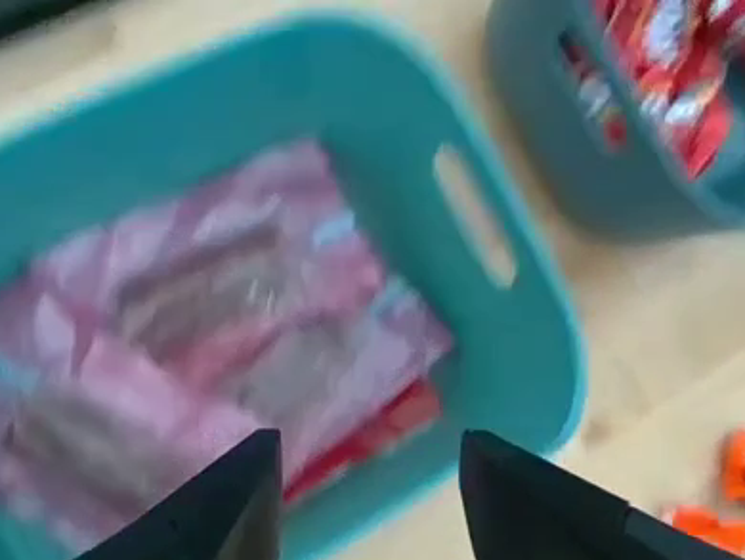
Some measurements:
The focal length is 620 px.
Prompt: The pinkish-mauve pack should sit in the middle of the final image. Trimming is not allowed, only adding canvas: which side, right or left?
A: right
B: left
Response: B

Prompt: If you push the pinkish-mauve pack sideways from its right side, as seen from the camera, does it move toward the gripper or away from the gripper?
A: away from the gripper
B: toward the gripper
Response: A

